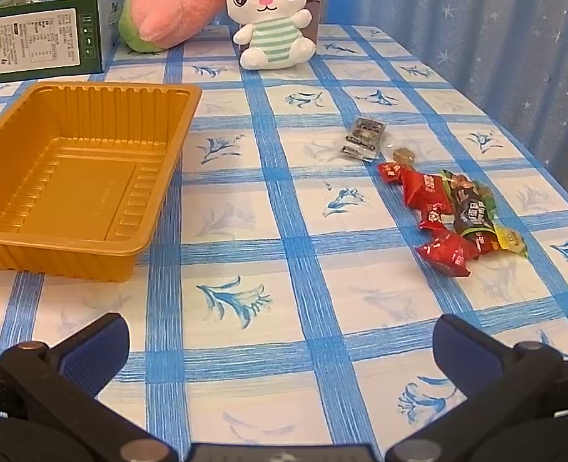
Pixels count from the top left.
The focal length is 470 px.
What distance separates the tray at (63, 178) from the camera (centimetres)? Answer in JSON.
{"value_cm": 46.4}
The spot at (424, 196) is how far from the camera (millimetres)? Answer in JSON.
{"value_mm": 455}
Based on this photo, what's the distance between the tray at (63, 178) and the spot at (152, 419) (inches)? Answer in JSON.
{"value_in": 11.7}
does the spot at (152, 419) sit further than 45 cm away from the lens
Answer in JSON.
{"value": false}
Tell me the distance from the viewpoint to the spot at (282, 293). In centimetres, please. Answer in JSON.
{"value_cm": 37.4}
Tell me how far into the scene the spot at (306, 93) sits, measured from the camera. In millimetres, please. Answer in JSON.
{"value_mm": 642}
